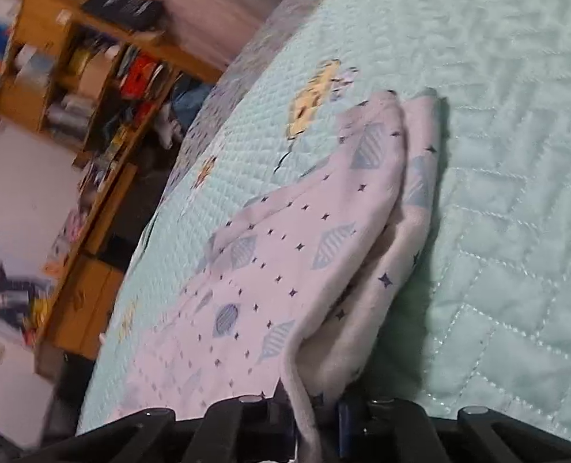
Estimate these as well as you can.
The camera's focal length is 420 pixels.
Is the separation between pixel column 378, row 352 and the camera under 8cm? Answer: no
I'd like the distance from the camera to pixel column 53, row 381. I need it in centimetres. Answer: 181.7cm
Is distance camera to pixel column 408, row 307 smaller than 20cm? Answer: yes
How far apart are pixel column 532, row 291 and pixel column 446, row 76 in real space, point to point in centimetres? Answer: 13.5cm
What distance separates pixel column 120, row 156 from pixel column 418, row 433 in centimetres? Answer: 250.9cm
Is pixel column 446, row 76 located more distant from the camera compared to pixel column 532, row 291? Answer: yes
